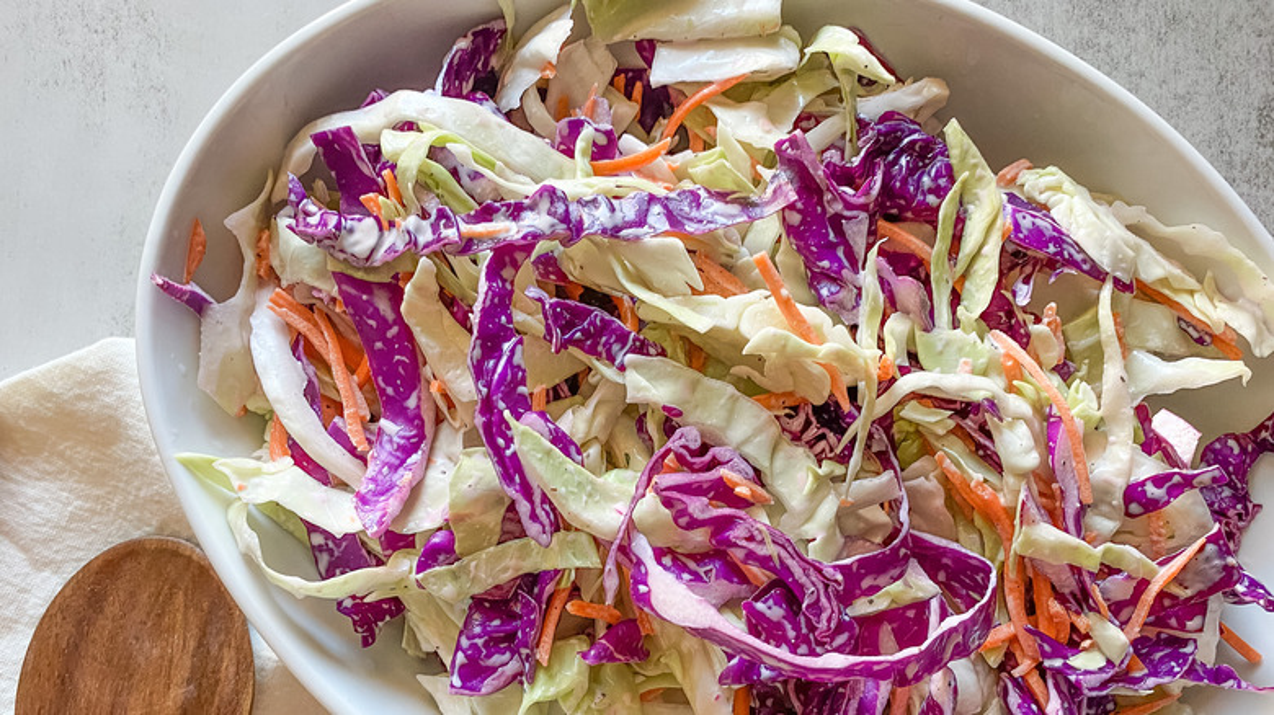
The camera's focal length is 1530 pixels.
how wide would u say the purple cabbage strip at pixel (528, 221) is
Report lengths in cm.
around 1.0 centimetres
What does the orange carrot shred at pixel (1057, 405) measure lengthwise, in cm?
around 4.7 centimetres
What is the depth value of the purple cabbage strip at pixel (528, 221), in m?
around 0.355 metres
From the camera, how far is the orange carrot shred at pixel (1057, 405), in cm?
around 36.2 centimetres
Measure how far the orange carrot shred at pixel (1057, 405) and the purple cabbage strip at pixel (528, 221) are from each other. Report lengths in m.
around 0.133 metres
